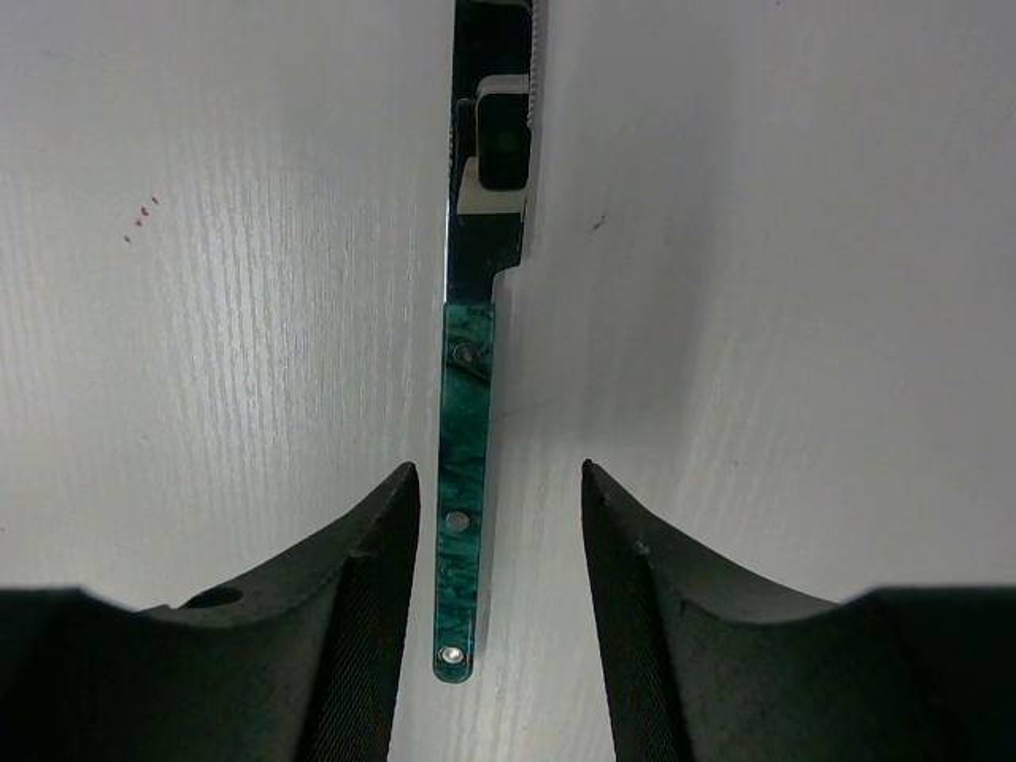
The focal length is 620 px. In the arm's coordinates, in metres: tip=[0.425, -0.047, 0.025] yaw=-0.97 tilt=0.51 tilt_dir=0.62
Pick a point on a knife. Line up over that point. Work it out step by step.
Knife: at (464, 478)
Where the gripper would land: (498, 441)
Error right in the picture ≈ -0.008 m
Error up in the picture ≈ -0.009 m
Picture right, in the arm's axes = (cos(yaw), sin(yaw)) = (cos(-0.97), sin(-0.97)) = (0.565, -0.825)
Picture up, in the arm's axes = (-sin(yaw), cos(yaw)) = (0.825, 0.565)
Move = error right * picture right + error up * picture up = -0.008 * (0.565, -0.825) + (-0.009) * (0.825, 0.565) = (-0.012, 0.002) m
New position = tip + move = (0.425, -0.047) + (-0.012, 0.002) = (0.413, -0.045) m
Length of the move = sqrt((-0.012)^2 + 0.002^2) = 0.012 m
Lined up before moving (within 0.02 m)? 0.012 < 0.02, so yes
